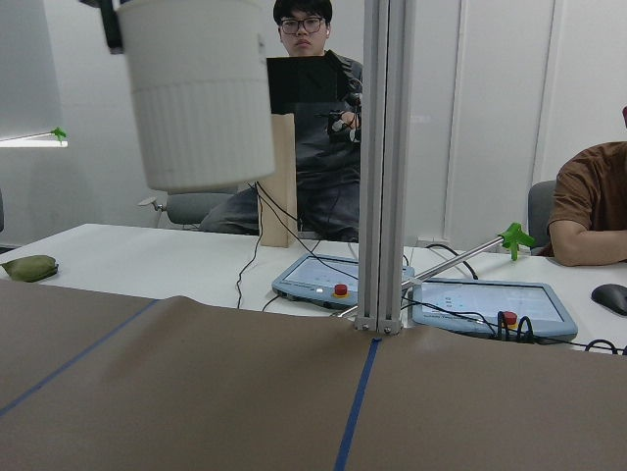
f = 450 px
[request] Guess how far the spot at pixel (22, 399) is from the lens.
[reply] 54.4 centimeters.
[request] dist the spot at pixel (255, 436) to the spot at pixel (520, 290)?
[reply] 72.7 centimeters.
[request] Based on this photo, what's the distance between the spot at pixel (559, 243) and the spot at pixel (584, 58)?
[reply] 141.5 centimeters.
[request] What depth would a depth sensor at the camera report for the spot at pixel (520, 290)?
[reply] 98.9 centimeters.
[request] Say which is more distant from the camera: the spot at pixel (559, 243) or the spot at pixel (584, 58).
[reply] The spot at pixel (584, 58).
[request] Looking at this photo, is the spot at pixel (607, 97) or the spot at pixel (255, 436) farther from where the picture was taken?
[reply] The spot at pixel (607, 97).
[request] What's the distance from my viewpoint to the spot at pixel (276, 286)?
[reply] 103.6 centimeters.
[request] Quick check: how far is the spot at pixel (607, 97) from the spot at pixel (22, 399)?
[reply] 254.1 centimeters.
